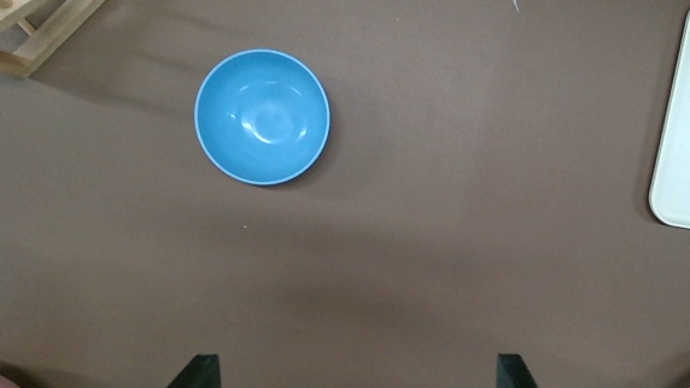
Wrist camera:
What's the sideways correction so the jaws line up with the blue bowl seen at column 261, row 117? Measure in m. 0.129 metres left.
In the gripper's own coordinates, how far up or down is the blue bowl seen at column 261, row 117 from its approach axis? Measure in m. 0.107 metres up.
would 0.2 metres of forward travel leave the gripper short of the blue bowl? Yes.
